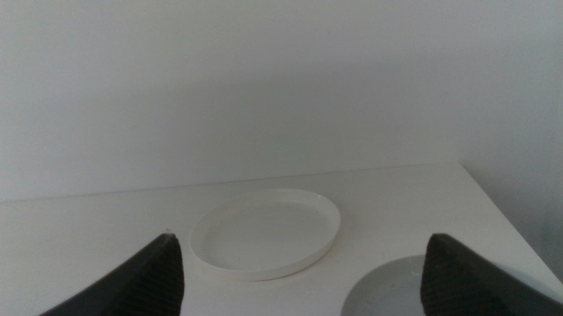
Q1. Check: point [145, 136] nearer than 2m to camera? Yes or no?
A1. Yes.

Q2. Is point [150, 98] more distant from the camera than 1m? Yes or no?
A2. No.

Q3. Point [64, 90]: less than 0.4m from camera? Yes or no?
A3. No.

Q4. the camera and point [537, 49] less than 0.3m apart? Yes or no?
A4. No.

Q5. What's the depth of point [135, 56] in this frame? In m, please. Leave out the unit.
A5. 0.593

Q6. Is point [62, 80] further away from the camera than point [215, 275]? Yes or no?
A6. Yes.

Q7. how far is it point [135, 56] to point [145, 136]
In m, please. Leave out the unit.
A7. 0.126

